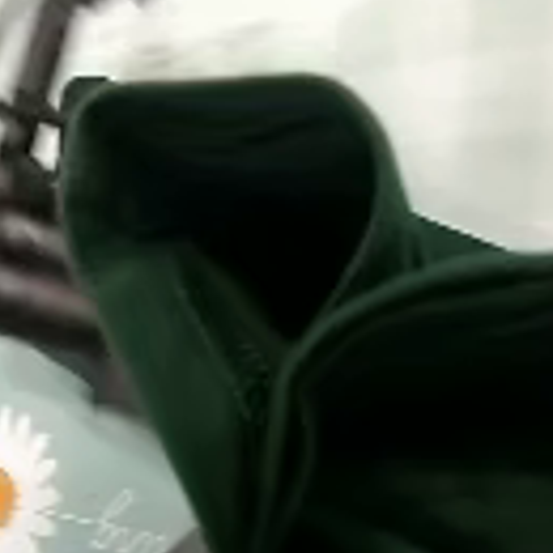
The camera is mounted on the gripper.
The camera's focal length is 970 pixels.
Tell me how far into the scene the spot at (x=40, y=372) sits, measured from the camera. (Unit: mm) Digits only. 614
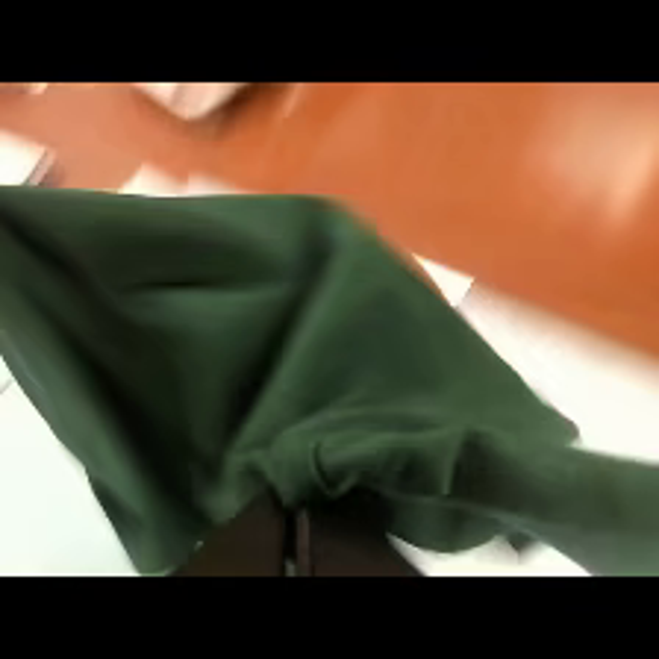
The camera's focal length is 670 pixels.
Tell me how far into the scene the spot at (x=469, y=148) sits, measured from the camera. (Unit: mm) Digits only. 854
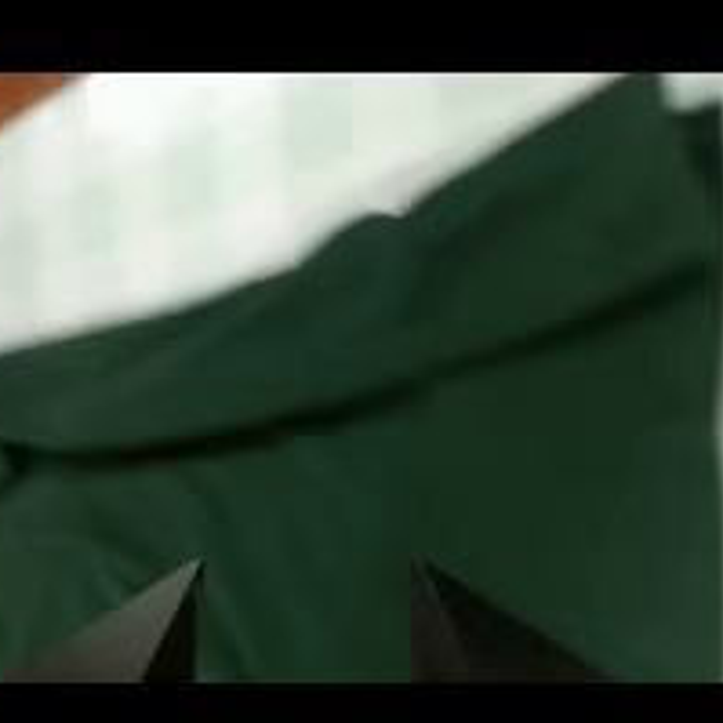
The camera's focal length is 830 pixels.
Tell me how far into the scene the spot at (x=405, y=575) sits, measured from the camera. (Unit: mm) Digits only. 344
